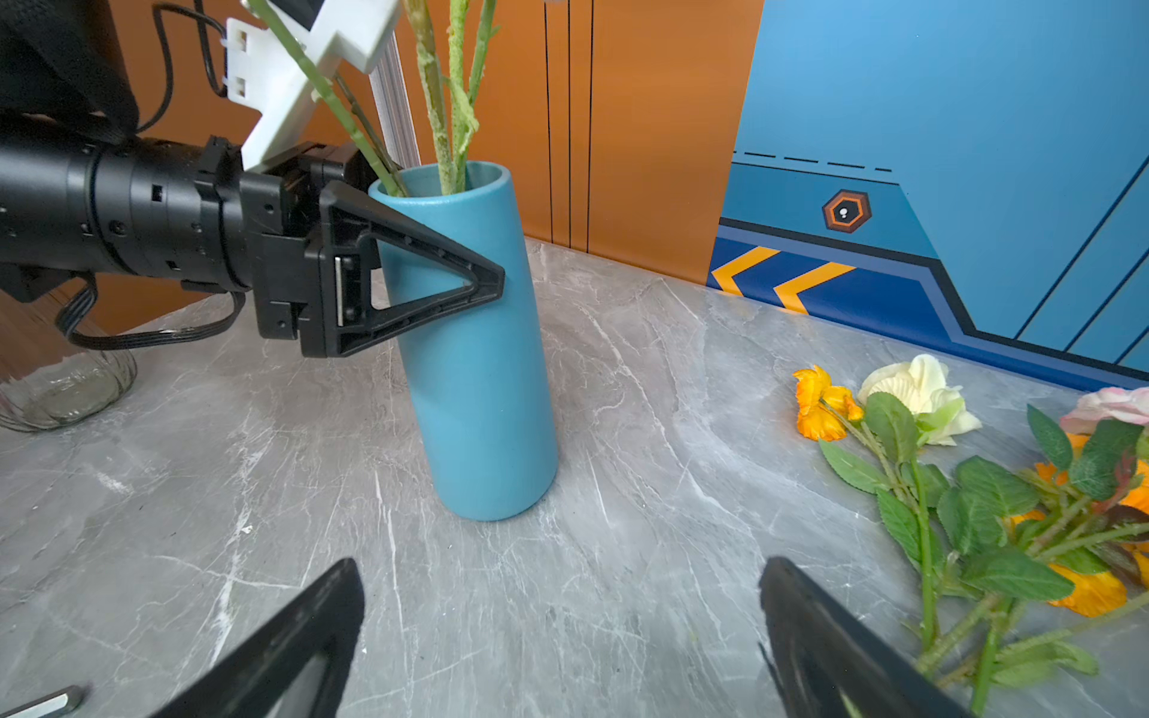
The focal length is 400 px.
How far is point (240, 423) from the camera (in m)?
0.38
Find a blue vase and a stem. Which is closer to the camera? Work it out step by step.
Blue vase: at (473, 357), depth ≈ 21.5 cm
Stem: at (277, 26), depth ≈ 13.9 cm
Comparison: 13.9 < 21.5
Closer to the camera: stem
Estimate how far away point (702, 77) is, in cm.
47.2
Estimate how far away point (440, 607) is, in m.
0.26
